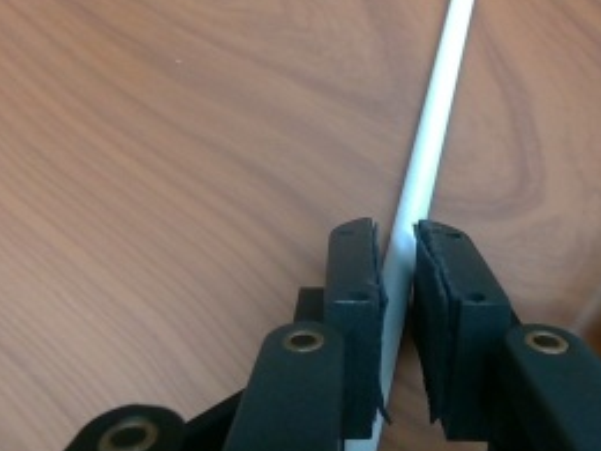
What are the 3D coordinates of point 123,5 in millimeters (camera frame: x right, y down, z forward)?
(-43, -54, 131)

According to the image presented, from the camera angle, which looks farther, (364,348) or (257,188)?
(257,188)

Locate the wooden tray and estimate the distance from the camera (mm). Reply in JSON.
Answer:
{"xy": [93, 142], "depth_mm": 122}

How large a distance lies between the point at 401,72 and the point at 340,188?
1.34 inches

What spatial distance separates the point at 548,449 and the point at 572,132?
93mm

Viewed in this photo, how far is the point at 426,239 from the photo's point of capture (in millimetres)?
87

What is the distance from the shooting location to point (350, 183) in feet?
0.386

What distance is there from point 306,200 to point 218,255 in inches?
0.92

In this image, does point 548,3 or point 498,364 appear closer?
point 498,364

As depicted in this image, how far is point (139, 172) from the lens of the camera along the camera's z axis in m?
0.120

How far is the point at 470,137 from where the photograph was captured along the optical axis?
0.120m

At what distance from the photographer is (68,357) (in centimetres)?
10.9

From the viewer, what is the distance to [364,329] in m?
0.070

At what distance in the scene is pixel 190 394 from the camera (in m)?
0.107

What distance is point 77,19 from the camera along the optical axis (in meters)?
0.130

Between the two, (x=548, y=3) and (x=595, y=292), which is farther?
(x=548, y=3)

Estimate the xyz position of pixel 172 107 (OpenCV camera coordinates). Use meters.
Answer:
(-0.030, -0.028, 0.124)

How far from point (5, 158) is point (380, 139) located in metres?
0.086
